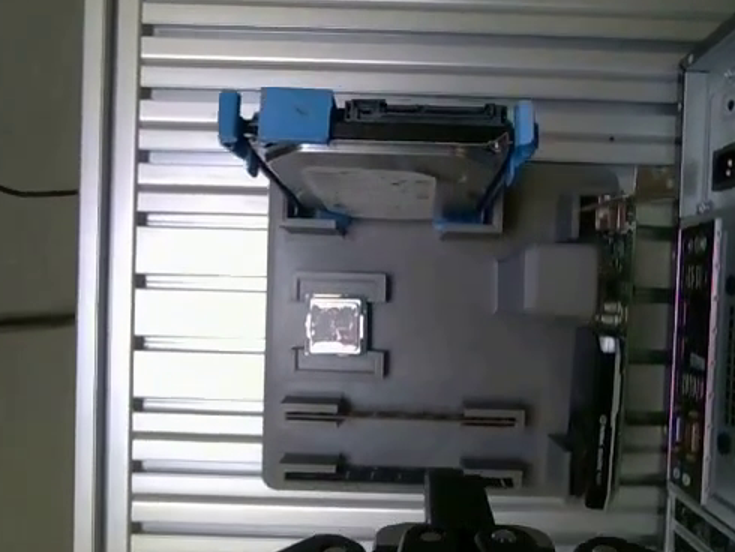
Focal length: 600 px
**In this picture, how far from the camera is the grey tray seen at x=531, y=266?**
around 22.9 centimetres

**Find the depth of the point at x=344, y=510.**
around 37.1 centimetres

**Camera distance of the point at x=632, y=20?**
around 36.9 centimetres

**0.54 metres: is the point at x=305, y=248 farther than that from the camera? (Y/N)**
N

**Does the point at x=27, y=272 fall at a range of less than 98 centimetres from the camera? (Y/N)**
N

